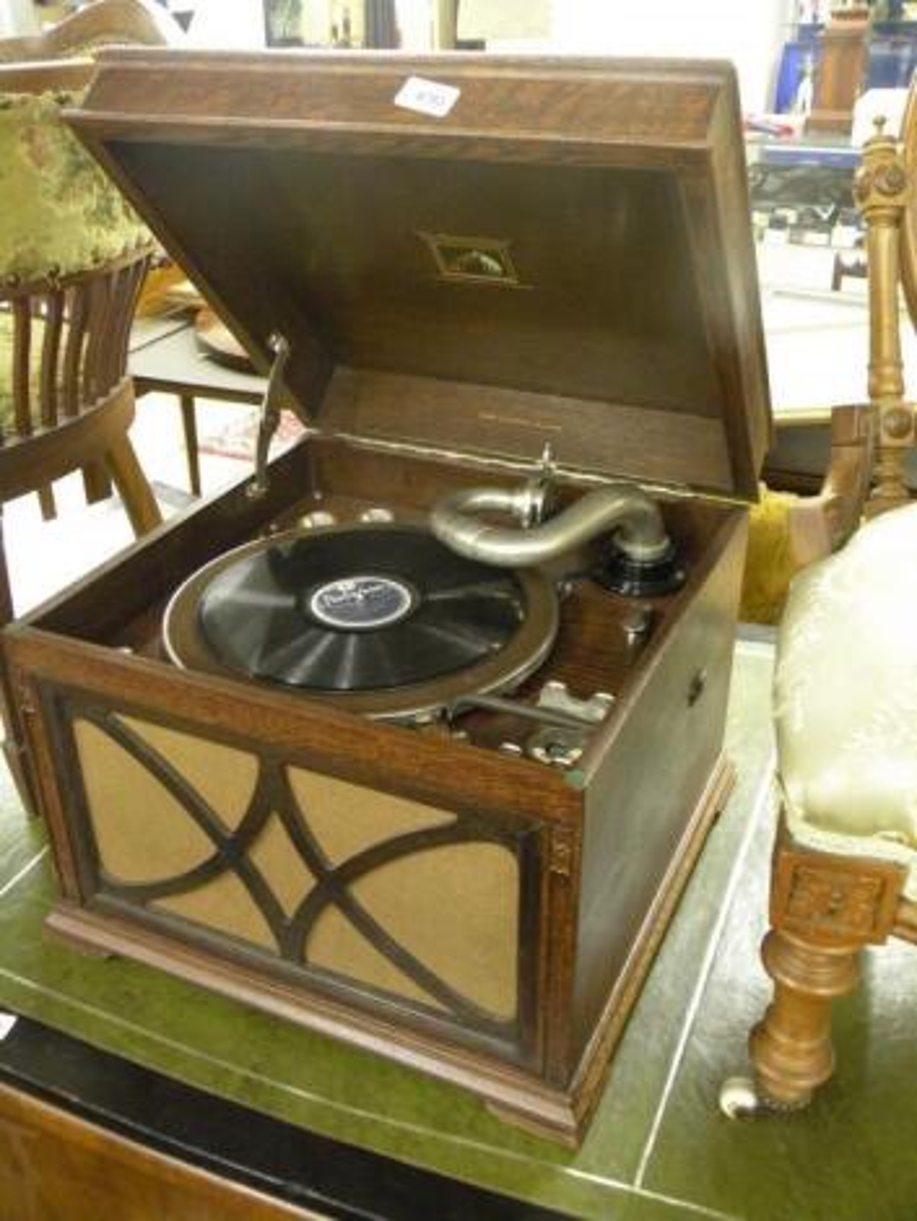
A gripper closing on the turned wooden leg @ (811, 967) needs an opening of about 0.07 m.
Looking through the camera, the wooden chair @ (845, 705) is about 1.14 m away.
The span of the turned wooden leg @ (811, 967) along its longest direction is 0.18 m.
The length of the record label @ (362, 604) is about 0.08 m.
